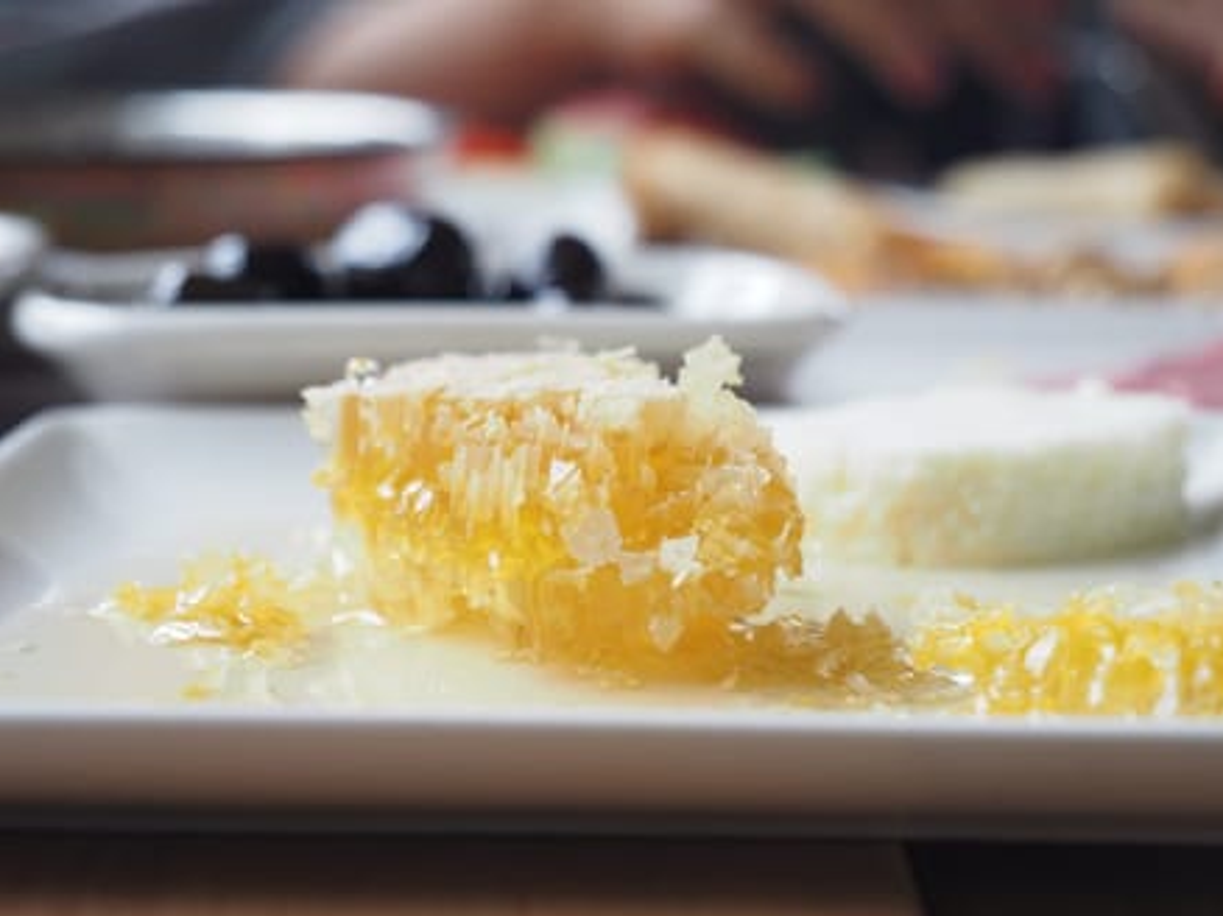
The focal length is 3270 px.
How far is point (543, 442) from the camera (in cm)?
37.2
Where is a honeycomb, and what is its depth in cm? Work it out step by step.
Pixel: (559, 498)
Edge pixels: (325, 464), (799, 537)
Span in the image = √((799 − 325)² + (537 − 464)²) = 480 px
Actual span ≈ 5.5 cm
Distance from the camera = focal length × actual span / span in the image = 3270 × 5.5 / 480 = 37.5 cm
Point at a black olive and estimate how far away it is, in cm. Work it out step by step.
Pixel: (403, 255)
Edge pixels: (330, 244), (476, 266)
Span in the image = √((476 − 330)² + (266 − 244)²) = 148 px
Actual span ≈ 2.4 cm
Distance from the camera = focal length × actual span / span in the image = 3270 × 2.4 / 148 = 53.0 cm
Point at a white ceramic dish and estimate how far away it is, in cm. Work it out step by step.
Pixel: (400, 333)
Edge pixels: (20, 339), (841, 305)
Span in the image = √((841 − 20)² + (339 − 305)²) = 822 px
Actual span ≈ 12.7 cm
Distance from the camera = focal length × actual span / span in the image = 3270 × 12.7 / 822 = 50.5 cm
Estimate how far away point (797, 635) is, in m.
0.377
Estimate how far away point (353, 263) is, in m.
0.541
